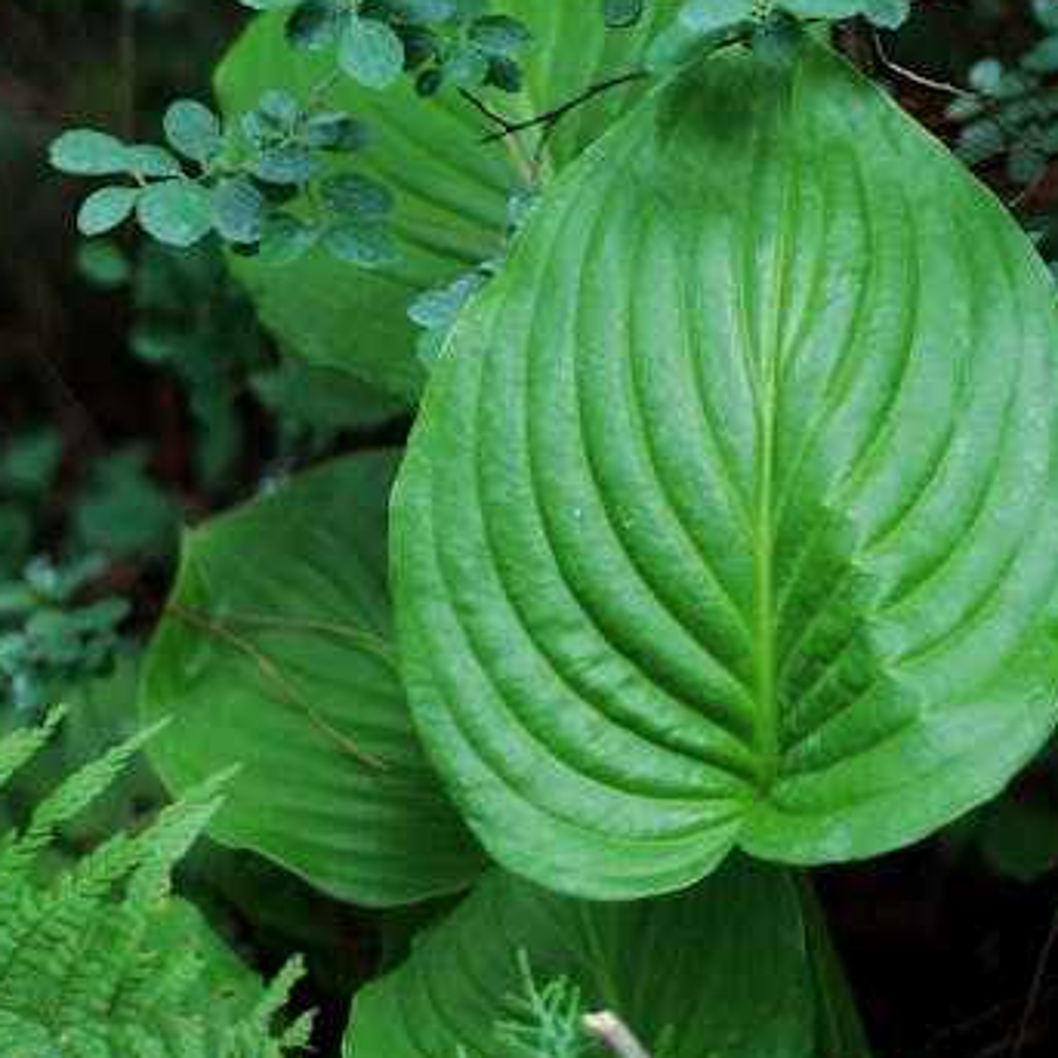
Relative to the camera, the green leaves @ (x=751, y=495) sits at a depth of 88.3 centimetres.
